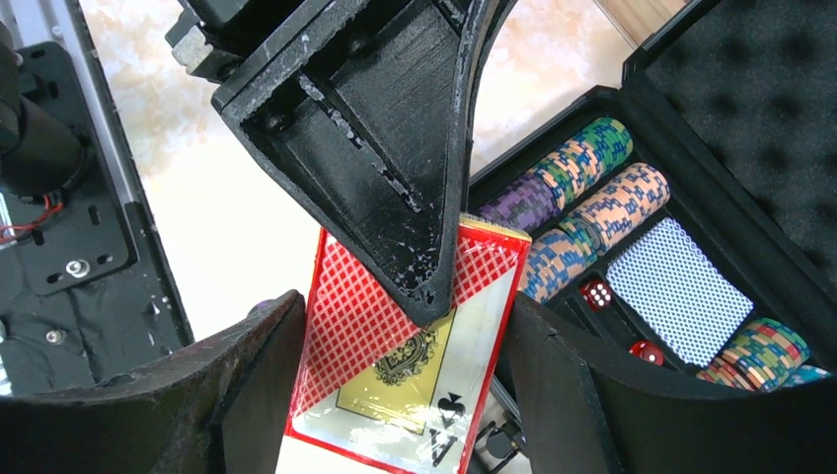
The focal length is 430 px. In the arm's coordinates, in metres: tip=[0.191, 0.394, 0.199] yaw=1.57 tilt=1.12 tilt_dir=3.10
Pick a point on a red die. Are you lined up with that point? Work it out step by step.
Red die: at (597, 293)
Going straight down, the gripper lands at: (407, 298)
Error right in the image ≈ 0.152 m
Error up in the image ≈ 0.023 m
Image right, in the arm's axes = (cos(yaw), sin(yaw)) = (cos(1.57), sin(1.57)) = (0.001, 1.000)
Image up, in the arm's axes = (-sin(yaw), cos(yaw)) = (-1.000, 0.001)
Move = error right * image right + error up * image up = 0.152 * (0.001, 1.000) + 0.023 * (-1.000, 0.001) = (-0.023, 0.152) m
Target = tip + move = (0.191, 0.394) + (-0.023, 0.152) = (0.168, 0.546) m
Length of the move = sqrt((-0.023)^2 + 0.152^2) = 0.154 m
Lined up (within 0.02 m)? 0.154 >= 0.02, so no
